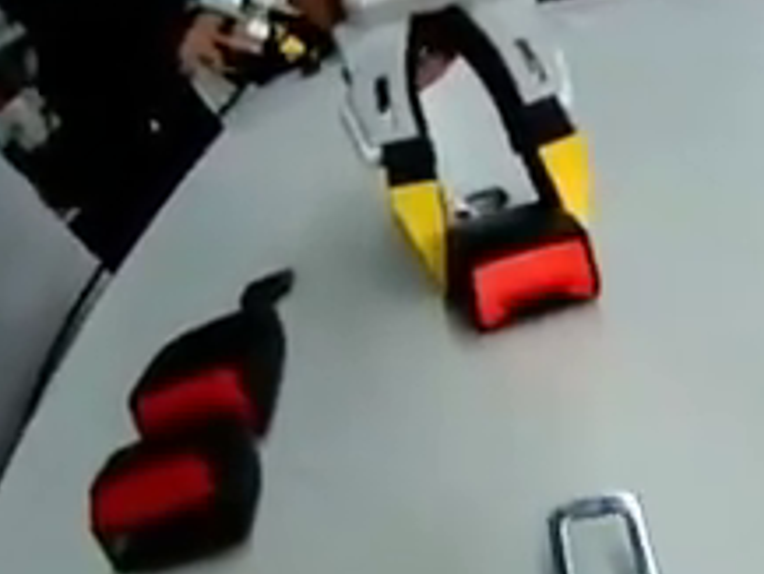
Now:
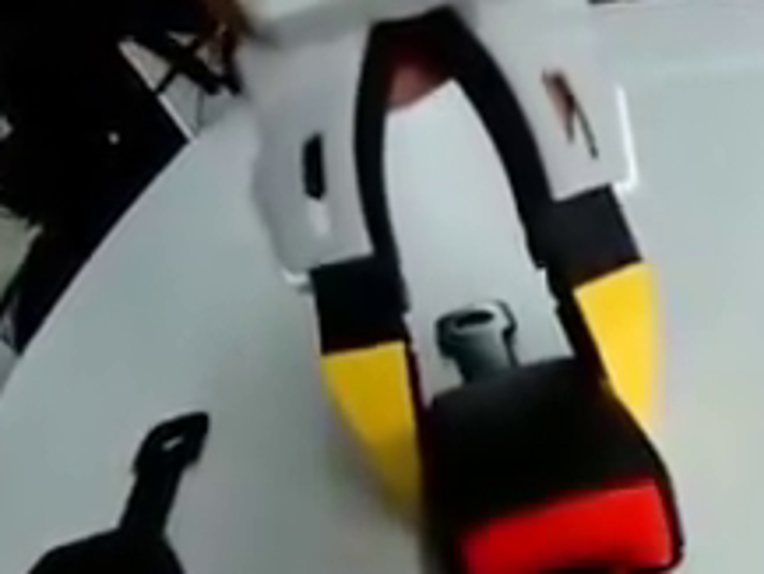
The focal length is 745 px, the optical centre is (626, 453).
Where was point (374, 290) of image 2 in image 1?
[421, 155]
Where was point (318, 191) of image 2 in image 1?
[385, 105]
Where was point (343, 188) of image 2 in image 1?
[400, 102]
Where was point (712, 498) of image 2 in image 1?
[630, 277]
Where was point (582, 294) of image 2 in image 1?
[543, 152]
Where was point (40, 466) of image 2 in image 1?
[157, 322]
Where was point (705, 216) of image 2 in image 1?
[656, 142]
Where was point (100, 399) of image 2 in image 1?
[201, 281]
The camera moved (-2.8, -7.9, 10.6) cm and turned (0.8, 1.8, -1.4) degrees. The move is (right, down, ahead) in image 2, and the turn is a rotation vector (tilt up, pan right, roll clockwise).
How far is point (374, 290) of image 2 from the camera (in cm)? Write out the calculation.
In image 1: (421, 155)
Lens distortion: too large to triangulate
Estimated depth ≈ 16.7 cm
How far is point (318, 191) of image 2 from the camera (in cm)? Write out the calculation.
In image 1: (385, 105)
Lens distortion: too large to triangulate
Estimated depth ≈ 16.1 cm
